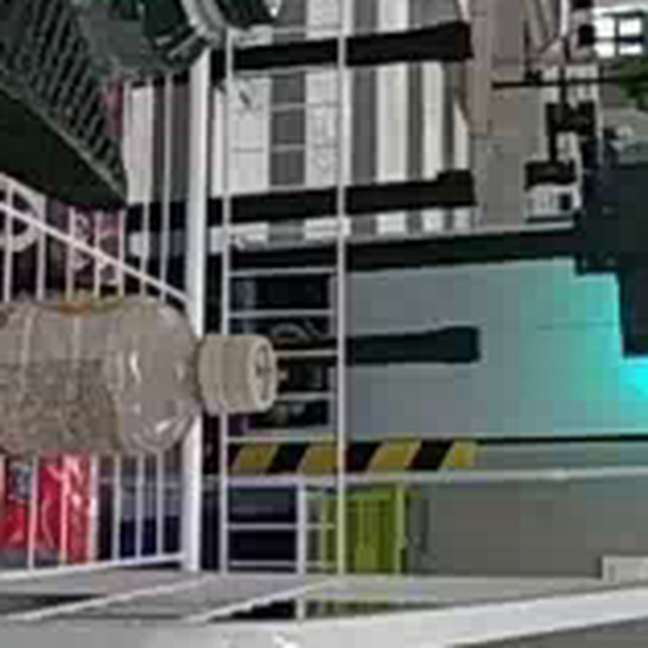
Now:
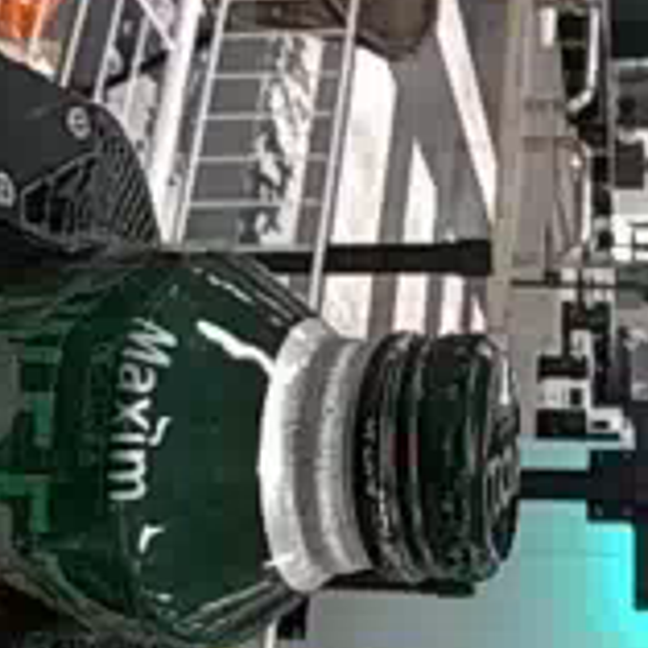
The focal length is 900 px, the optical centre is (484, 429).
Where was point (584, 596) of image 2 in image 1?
[580, 355]
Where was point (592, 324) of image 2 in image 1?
[577, 124]
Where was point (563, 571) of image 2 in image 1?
[563, 338]
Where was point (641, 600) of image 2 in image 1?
[628, 349]
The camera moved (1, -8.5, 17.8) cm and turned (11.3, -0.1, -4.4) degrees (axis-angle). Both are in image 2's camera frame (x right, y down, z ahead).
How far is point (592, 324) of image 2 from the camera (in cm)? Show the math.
In image 1: (577, 124)
Lens distortion: small
With the camera's turn undone = (577, 124) rotated by (-11.3, 0.1, 4.4) degrees = (590, 319)
Shift in y = 319 − 324 = -5 px, too small to triangulate
Depth ≈ 880.1 cm
